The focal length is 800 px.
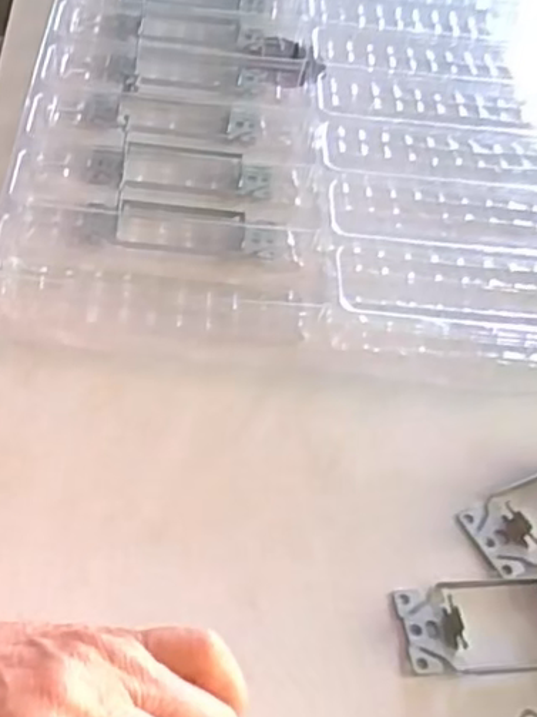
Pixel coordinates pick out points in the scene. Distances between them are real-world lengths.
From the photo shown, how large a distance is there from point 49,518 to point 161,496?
4.8cm

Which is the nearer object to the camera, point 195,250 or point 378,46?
point 195,250

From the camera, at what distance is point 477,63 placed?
580mm

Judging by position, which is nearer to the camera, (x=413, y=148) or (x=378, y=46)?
(x=413, y=148)

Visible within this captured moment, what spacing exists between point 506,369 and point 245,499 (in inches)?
6.06

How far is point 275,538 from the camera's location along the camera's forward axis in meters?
0.337

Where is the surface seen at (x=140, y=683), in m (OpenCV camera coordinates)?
(-0.039, 0.099, 0.241)

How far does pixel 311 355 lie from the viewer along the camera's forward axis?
1.322ft

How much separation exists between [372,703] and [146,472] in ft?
0.419

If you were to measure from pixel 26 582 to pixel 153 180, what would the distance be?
24.5 centimetres

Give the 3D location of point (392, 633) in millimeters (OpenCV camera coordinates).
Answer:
(48, 108, 322)

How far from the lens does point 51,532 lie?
1.063 ft

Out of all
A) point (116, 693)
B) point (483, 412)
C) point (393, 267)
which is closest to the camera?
point (116, 693)

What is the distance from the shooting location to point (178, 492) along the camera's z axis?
34.3cm

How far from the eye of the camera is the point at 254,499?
34.7 centimetres

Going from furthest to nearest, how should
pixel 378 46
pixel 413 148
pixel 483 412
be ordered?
1. pixel 378 46
2. pixel 413 148
3. pixel 483 412

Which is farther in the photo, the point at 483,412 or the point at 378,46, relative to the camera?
the point at 378,46

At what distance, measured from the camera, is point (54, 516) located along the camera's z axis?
12.96 inches

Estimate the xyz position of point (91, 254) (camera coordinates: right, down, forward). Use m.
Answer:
(-0.095, -0.056, 0.423)

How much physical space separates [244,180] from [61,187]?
0.107 meters

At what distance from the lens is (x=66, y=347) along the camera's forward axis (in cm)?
38.0

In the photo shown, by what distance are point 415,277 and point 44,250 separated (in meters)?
0.200

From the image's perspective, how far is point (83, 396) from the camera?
366mm
